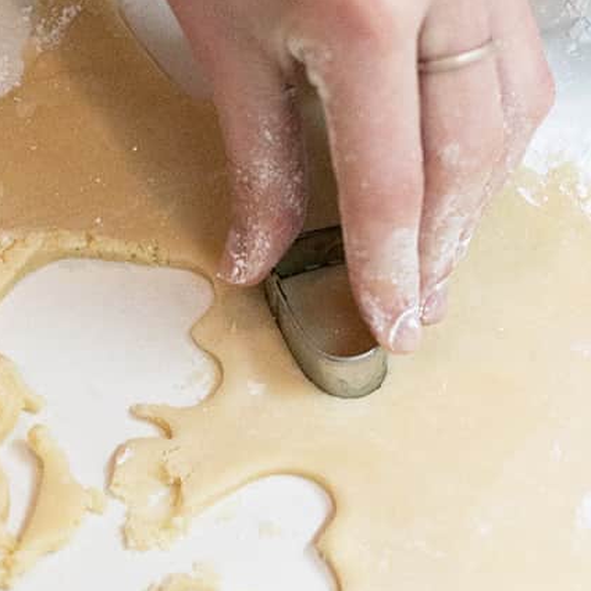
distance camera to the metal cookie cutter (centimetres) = 54
